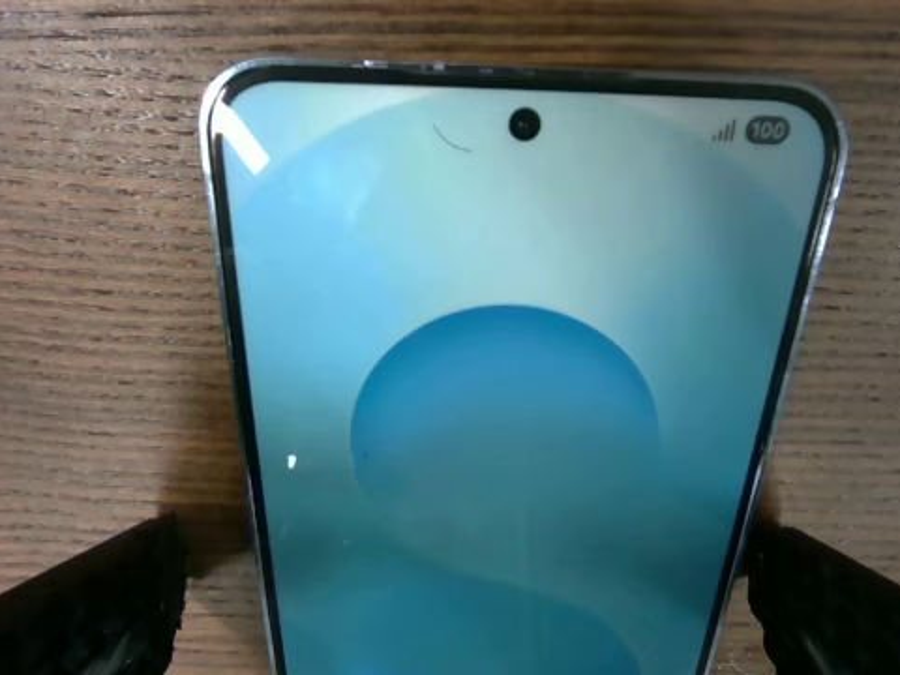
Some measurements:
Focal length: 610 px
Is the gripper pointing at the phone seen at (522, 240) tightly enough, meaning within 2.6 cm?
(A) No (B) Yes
A
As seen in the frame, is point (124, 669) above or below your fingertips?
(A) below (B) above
A
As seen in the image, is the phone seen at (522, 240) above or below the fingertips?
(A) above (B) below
A
